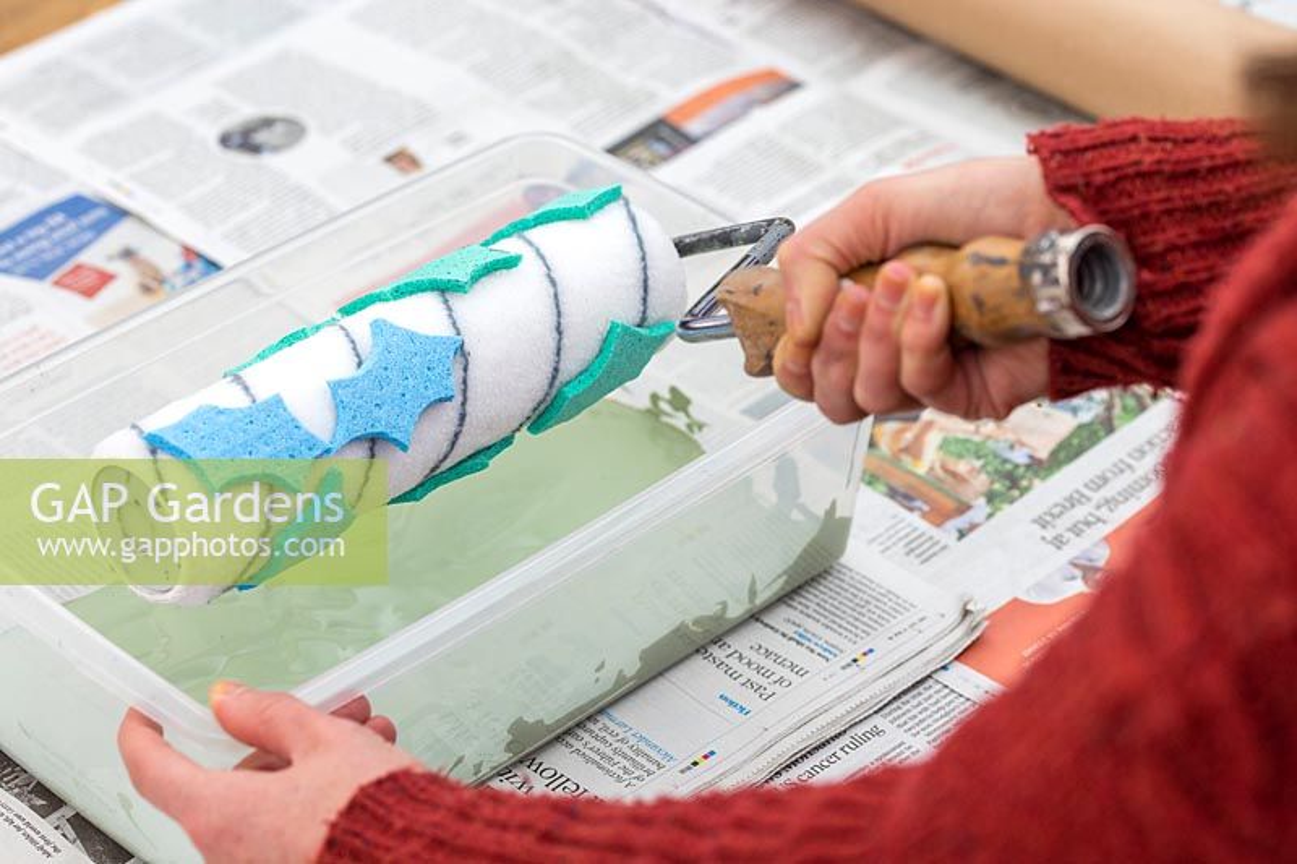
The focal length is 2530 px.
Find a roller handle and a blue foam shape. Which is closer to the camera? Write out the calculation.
Roller handle: at (976, 290), depth ≈ 79.5 cm
Blue foam shape: at (239, 433), depth ≈ 88.4 cm
Comparison: 79.5 < 88.4
Closer: roller handle
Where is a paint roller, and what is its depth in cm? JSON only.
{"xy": [556, 341], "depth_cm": 95.4}
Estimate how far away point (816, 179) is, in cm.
126.3
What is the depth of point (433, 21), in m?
1.371
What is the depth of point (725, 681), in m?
0.995
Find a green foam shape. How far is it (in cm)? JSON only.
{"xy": [440, 276], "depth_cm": 93.9}
